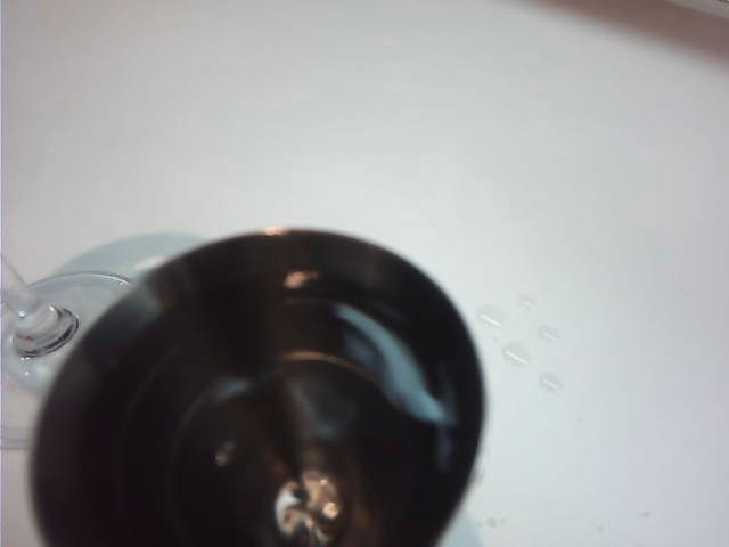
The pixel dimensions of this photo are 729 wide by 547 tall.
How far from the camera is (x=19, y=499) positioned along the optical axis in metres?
0.16

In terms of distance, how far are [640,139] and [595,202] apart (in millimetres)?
65

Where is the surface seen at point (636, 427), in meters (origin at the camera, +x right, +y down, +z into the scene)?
(0.091, 0.053, 0.178)

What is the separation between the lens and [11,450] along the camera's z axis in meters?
0.17

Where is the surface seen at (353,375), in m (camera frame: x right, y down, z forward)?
(-0.005, 0.030, 0.152)

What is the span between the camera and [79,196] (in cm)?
24.6

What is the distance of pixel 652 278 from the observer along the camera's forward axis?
0.727 ft

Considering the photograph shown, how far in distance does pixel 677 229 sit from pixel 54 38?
0.39 m

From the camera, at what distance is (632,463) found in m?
0.17

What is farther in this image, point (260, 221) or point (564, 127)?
point (564, 127)

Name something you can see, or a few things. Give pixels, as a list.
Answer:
- jigger [273, 399]

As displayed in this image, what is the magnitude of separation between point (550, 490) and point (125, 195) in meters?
0.22

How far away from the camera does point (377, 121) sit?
0.959ft

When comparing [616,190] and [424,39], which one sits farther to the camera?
[424,39]

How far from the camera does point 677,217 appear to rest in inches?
9.72

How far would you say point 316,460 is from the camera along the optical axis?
0.14 meters

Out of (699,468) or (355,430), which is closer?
(355,430)

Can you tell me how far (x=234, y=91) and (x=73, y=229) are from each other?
127 millimetres
